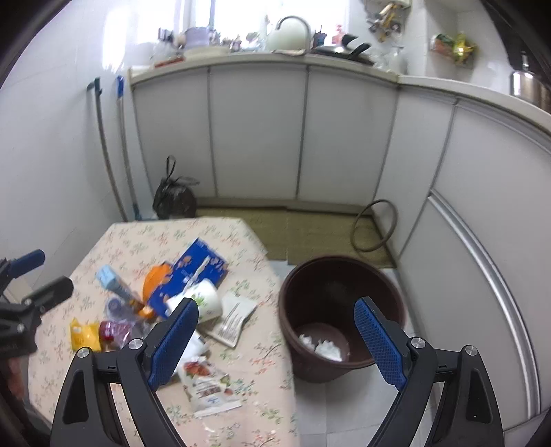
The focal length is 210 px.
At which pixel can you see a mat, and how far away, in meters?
(310,227), 0.990 meters

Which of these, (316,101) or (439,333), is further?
(316,101)

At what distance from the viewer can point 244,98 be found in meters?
0.70

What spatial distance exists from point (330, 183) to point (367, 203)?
0.780ft

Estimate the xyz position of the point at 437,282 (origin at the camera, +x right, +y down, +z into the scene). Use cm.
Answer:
(47.3, 12.0, 48.5)

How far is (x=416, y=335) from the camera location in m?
0.57

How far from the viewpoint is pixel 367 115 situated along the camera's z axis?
0.72m

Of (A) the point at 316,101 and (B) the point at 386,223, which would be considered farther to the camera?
(B) the point at 386,223

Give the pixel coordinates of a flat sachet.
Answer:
(210, 389)

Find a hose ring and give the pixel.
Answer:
(374,227)

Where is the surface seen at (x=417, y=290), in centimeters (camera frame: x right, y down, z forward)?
(47.2, 16.5, 58.8)

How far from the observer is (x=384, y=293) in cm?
41.6

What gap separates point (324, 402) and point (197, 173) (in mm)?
1039

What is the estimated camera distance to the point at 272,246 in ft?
2.91

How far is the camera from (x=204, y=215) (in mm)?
1021

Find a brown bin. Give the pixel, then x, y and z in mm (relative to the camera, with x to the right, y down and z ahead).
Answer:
(341,309), at (178, 188, 547)

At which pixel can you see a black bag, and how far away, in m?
[174, 199], 0.823 m

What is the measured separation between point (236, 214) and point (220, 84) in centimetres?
62.7

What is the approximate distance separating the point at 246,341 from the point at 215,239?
0.28m

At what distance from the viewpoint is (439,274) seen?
0.48m

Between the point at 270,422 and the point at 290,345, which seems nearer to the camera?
the point at 270,422

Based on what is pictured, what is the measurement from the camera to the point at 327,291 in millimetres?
515
